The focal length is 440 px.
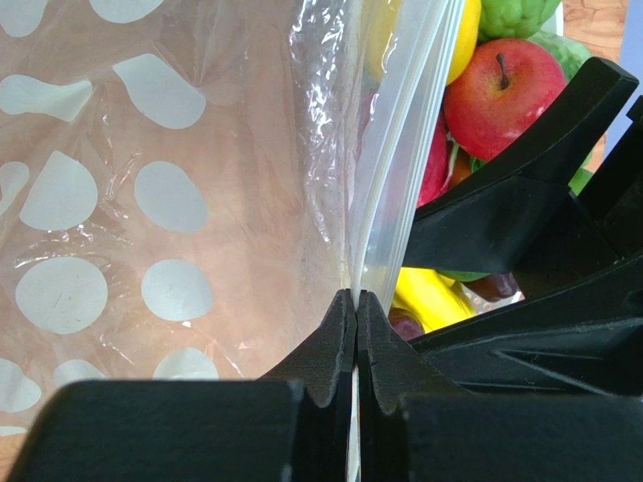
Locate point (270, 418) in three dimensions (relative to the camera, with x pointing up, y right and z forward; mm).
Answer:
(-13, -4, 32)

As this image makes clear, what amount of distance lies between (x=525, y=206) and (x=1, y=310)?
0.920ft

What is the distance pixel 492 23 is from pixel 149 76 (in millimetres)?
210

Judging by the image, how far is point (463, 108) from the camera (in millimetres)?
274

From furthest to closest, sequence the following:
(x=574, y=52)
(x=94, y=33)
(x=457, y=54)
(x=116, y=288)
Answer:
(x=574, y=52) → (x=116, y=288) → (x=457, y=54) → (x=94, y=33)

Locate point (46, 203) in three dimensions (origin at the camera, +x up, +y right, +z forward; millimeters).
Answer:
(20, -149, 250)

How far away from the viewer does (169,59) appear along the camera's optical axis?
249 millimetres

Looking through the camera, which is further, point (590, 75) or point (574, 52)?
point (574, 52)

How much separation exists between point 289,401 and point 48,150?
261 mm

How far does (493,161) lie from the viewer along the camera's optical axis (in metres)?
0.177

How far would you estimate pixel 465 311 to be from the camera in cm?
35.5

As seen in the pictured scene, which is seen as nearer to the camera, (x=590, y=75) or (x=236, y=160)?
(x=590, y=75)

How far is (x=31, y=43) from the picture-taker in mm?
227

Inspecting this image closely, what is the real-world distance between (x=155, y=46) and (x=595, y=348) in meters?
0.254

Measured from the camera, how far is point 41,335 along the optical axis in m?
0.263

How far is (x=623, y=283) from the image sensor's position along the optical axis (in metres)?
0.116

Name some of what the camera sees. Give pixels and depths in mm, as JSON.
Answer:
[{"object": "spotted bag", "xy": [125, 201], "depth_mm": 264}]

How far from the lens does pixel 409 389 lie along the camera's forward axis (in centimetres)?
7.2
